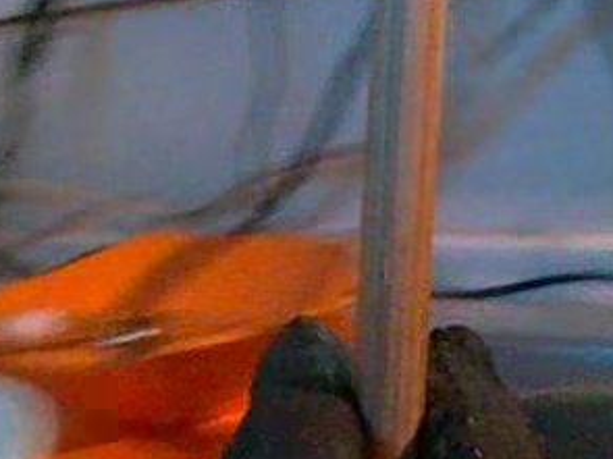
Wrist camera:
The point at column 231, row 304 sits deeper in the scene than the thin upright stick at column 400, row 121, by 363 millimetres.
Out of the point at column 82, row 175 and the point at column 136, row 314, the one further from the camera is the point at column 82, row 175.
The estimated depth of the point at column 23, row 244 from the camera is 642 millimetres.
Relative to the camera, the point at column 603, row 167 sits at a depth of 439 millimetres.
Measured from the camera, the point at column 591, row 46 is 421 millimetres away.
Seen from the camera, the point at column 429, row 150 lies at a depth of 76 millimetres.
